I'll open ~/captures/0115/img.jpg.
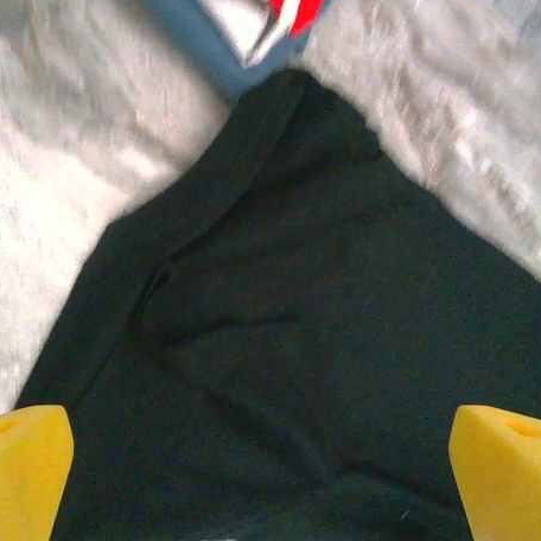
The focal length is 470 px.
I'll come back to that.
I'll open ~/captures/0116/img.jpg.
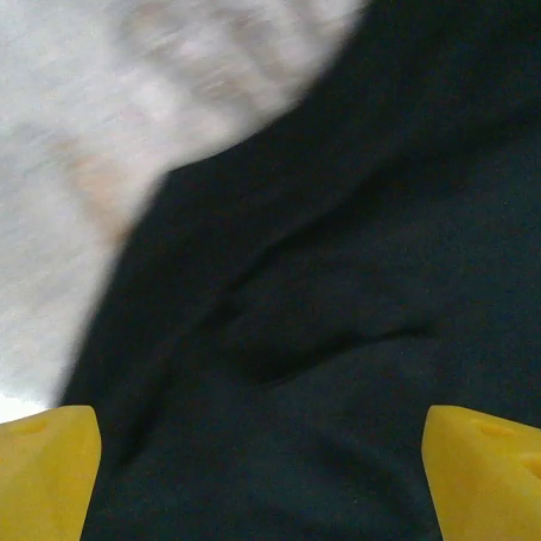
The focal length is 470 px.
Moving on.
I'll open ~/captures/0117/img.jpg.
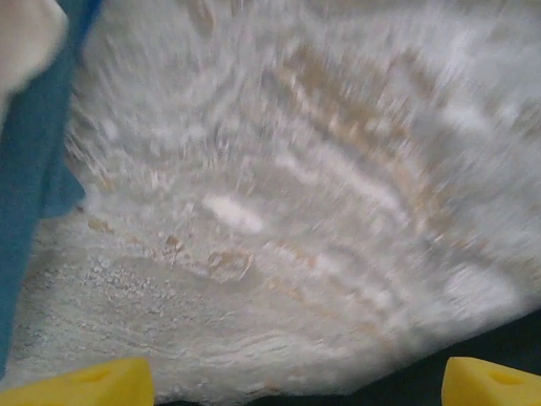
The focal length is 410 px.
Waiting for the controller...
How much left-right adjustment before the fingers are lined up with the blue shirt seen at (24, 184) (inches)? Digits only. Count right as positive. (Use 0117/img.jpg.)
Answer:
-4.0
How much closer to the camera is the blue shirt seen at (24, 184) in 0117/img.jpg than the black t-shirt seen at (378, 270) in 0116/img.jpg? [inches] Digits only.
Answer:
3.5
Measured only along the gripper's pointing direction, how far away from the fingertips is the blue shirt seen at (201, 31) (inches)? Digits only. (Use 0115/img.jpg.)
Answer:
10.6
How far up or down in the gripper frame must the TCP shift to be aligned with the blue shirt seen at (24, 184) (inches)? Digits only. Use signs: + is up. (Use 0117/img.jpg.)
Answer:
0.8
